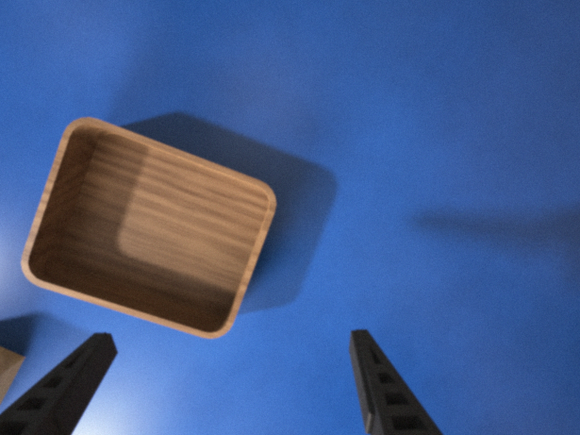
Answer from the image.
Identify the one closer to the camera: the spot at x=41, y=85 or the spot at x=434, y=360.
the spot at x=41, y=85
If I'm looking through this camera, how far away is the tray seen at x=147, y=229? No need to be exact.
0.23 m
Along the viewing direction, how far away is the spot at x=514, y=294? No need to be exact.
0.26 m
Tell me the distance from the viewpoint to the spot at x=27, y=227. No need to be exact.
0.23 m
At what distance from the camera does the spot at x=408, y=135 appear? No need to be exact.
0.25 m
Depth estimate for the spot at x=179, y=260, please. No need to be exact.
0.24 m
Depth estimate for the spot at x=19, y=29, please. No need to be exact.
0.22 m
